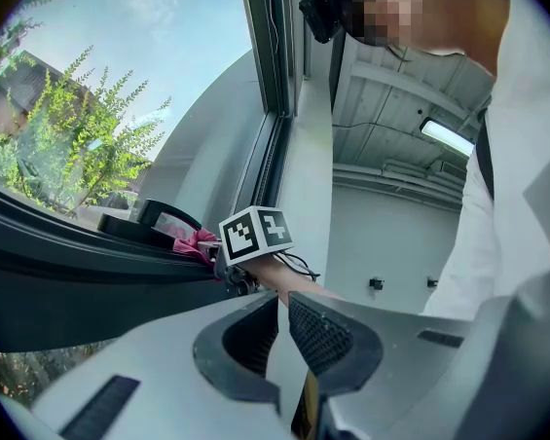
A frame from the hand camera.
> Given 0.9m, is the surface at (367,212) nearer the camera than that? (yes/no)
No
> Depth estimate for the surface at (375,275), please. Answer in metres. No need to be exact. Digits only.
1.9
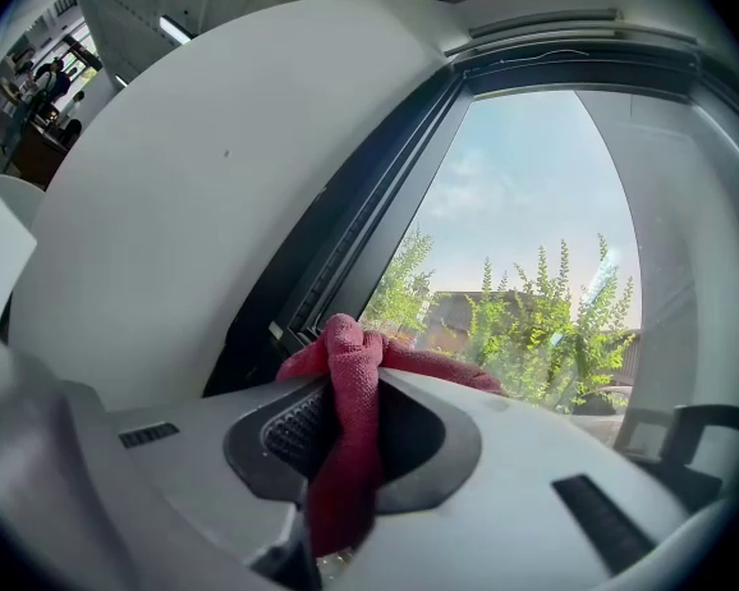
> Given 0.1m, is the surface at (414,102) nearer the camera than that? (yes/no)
No
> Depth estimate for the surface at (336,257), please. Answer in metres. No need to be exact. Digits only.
0.2
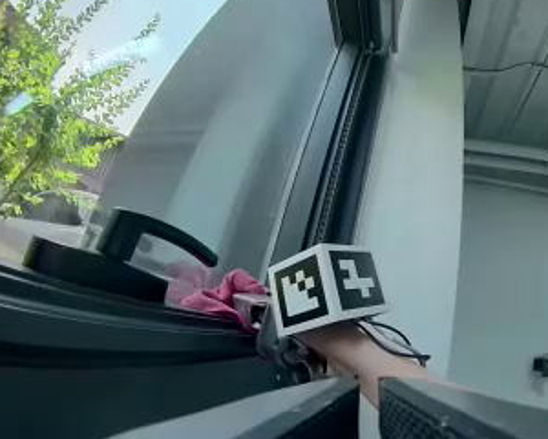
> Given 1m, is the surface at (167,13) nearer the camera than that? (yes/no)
No
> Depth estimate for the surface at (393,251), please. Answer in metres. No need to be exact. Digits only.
0.5
